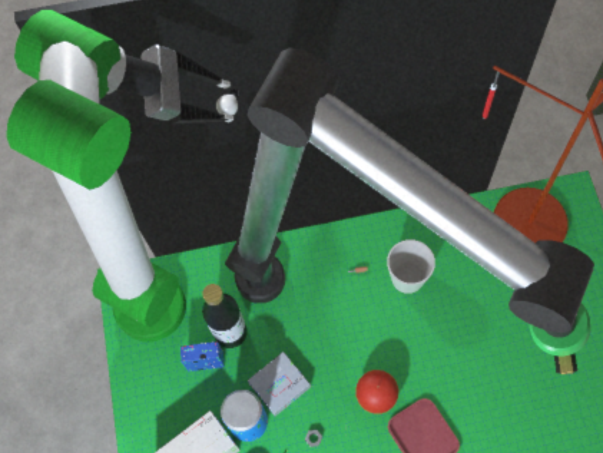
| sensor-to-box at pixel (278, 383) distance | 4.9 feet. |
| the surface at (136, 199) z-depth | 6.9 feet. |
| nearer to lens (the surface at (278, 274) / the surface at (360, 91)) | The surface at (278, 274). |
